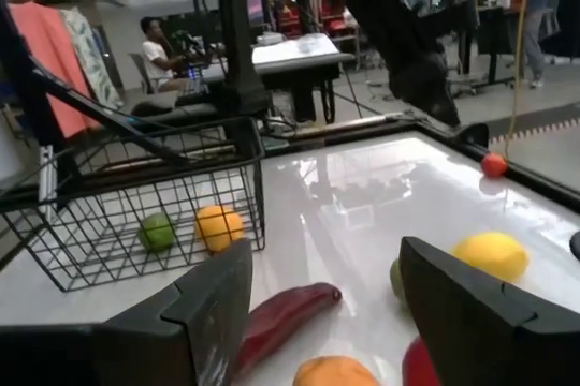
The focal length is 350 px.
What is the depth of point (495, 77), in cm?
421.1
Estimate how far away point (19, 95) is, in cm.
59.6
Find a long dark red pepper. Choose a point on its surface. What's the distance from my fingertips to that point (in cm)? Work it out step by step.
Where the fingertips would meet: at (327, 254), depth ≈ 10.9 cm
Long dark red pepper: at (279, 316), depth ≈ 27.7 cm
Ahead = object depth - fingertip depth = 27.7 - 10.9 = 16.8 cm
Right of the fingertips ≈ -2.2 cm
Down from the fingertips ≈ 7.9 cm
Total distance = √(ahead² + right² + down²) = √(16.8² + (-2.2)² + 7.9²) = 18.7 cm
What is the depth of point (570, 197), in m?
0.405
